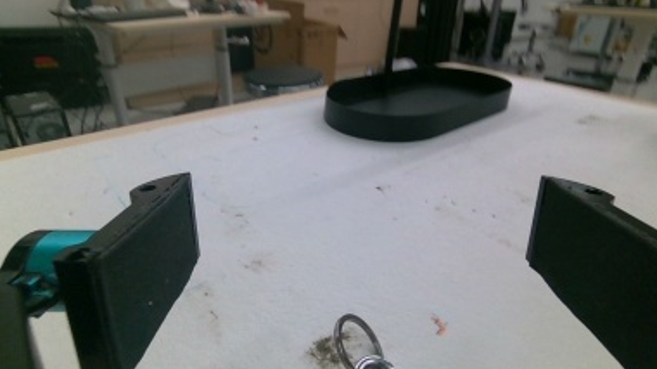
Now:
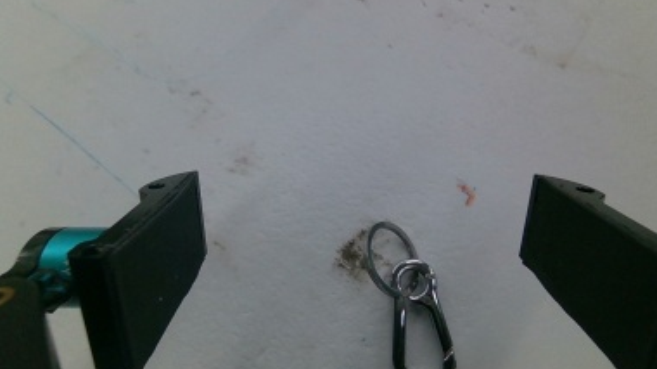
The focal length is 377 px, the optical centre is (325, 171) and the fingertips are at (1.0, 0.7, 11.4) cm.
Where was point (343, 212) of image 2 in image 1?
[327, 315]
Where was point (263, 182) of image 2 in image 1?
[268, 280]
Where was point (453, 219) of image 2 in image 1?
[423, 342]
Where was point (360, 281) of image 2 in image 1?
out of view
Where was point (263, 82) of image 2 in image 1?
[292, 219]
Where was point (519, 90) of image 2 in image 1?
[493, 265]
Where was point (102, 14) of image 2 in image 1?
[195, 162]
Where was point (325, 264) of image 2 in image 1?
[299, 350]
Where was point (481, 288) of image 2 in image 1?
out of view
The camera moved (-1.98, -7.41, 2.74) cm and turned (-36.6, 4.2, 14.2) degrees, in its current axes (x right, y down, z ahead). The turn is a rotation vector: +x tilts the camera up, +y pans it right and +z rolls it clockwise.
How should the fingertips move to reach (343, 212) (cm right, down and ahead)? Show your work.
Same point in image 1: (327, 315)
Lens distortion: small
Corrected for the turn = (327, 315) rotated by (36.6, -4.2, -14.2) degrees = (303, 66)
Parallax in y = 66 - 212 = -146 px
Pixels from centre = 66 - 171 = -105 px
Depth = (focal length * move down - pixels from centre * move ahead) / parallax = (377 * (-7.41) - (-105) * 2.74) / (-146) = (-2793.57 - (-287.7)) / (-146) = -2505.87 / (-146) = 17.2 cm
Right of the camera = (x - centre x) * depth / focal length = (343 - 325) * 17.2 / 377 = 0.8 cm
Down from the camera = (y - centre y) * depth / focal length = (212 - 171) * 17.2 / 377 = 1.9 cm
Offset = (right, down, depth) - fingertips = (0.8, 1.9, 17.2) - (1.0, 0.7, 11.4) = (-0.2, 1.2, 5.8) cm
Between the fingers? no
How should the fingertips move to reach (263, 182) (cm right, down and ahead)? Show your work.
Same point in image 1: (268, 280)
Lens distortion: small
Corrected for the turn = (268, 280) rotated by (36.6, -4.2, -14.2) degrees = (236, 48)
Parallax in y = 48 - 182 = -134 px
Pixels from centre = 48 - 171 = -123 px
Depth = (focal length * move down - pixels from centre * move ahead) / parallax = (377 * (-7.41) - (-123) * 2.74) / (-134) = (-2793.57 - (-337.02)) / (-134) = -2456.55 / (-134) = 18.3 cm
Right of the camera = (x - centre x) * depth / focal length = (263 - 325) * 18.3 / 377 = -3.0 cm
Down from the camera = (y - centre y) * depth / focal length = (182 - 171) * 18.3 / 377 = 0.5 cm
Offset = (right, down, depth) - fingertips = (-3.0, 0.5, 18.3) - (1.0, 0.7, 11.4) = (-4.0, -0.2, 6.9) cm
Between the fingers? no
